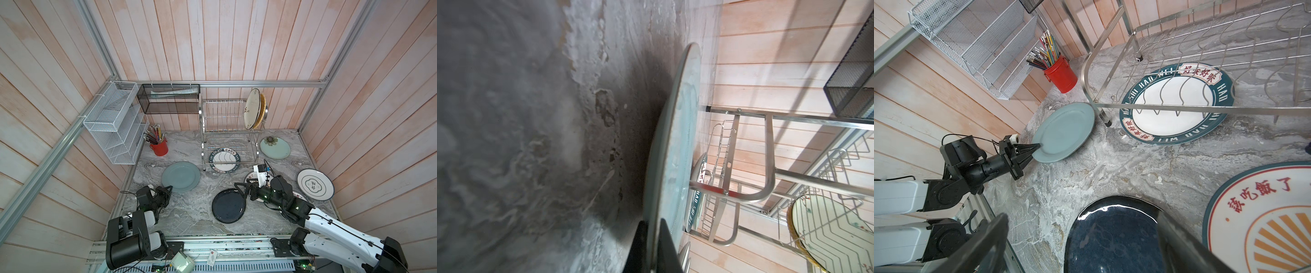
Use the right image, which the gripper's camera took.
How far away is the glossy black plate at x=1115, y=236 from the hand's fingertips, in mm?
My estimate: 192 mm.

